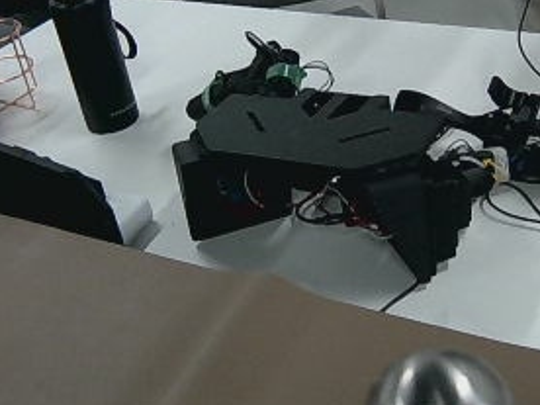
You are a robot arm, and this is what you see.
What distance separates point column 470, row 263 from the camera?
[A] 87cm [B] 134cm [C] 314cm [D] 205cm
A

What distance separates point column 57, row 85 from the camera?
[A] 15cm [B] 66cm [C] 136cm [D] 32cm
C

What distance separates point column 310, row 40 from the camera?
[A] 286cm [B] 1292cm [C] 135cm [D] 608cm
C

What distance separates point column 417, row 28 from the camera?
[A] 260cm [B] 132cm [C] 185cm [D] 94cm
B

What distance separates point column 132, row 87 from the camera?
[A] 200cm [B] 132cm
B

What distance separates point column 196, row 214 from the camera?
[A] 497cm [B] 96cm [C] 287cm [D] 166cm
B

